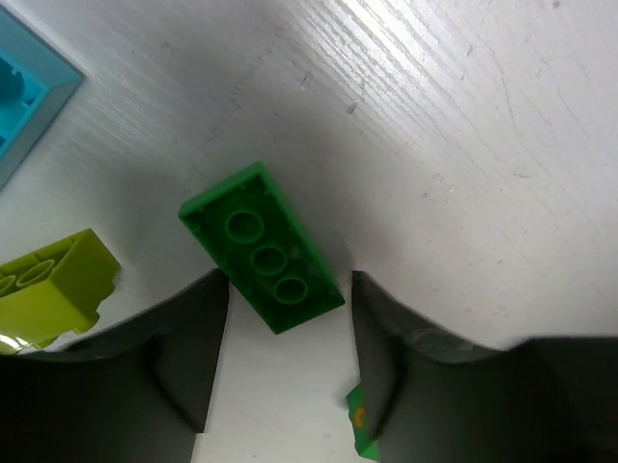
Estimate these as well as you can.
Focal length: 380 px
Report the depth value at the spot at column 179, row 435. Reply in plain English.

I'd say 3.4 in.

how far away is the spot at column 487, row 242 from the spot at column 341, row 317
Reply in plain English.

I get 2.7 in.

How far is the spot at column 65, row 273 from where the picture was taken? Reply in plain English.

Around 4.7 in.

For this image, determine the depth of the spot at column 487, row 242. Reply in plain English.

Around 6.1 in.

